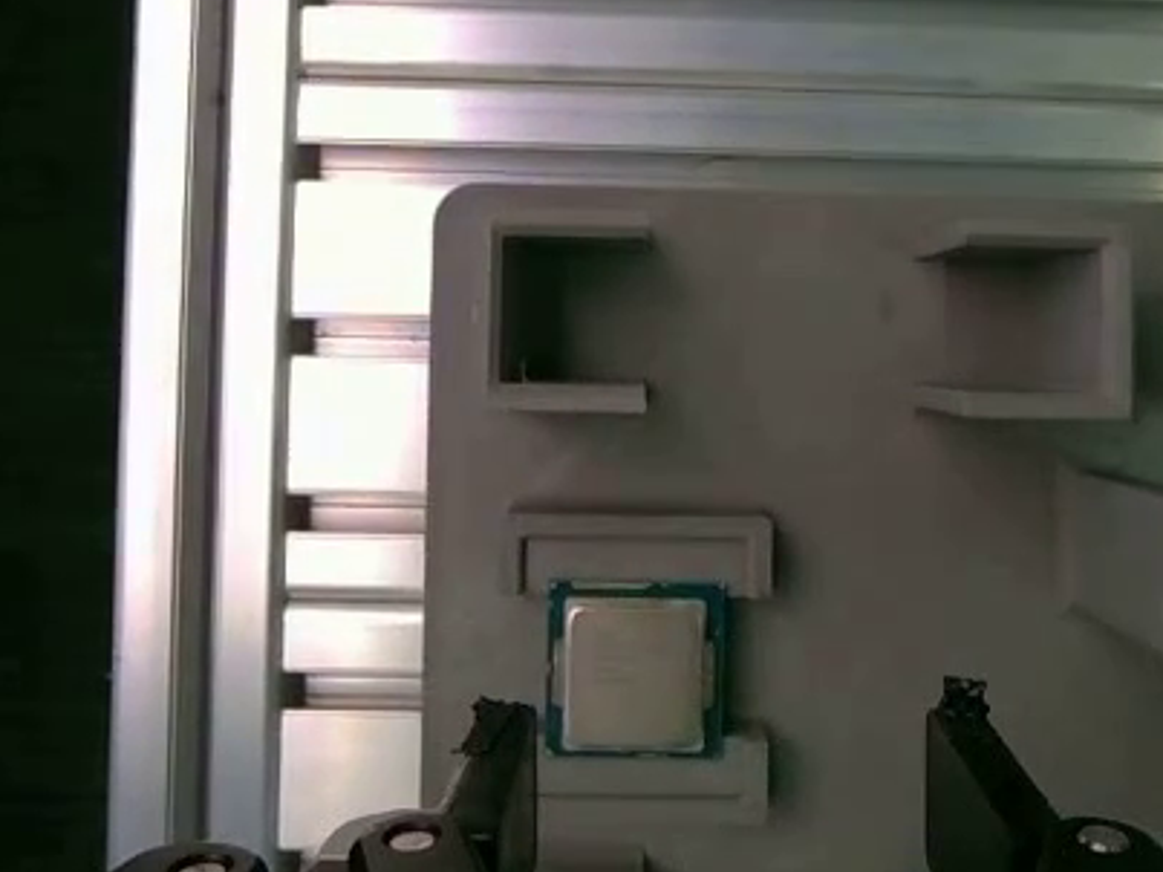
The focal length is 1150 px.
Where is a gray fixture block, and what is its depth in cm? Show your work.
Location: (555, 544)
Endpoints: (506, 550), (772, 554)
Apparent span = √((772 − 506)² + (554 − 550)²) = 266 px
Physical span ≈ 5.6 cm
Depth = focal length × physical span ÷ apparent span = 1150 × 5.6 ÷ 266 = 24.2 cm
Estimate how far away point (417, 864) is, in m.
0.10
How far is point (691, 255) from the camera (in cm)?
25.6
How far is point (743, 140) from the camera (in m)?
0.27
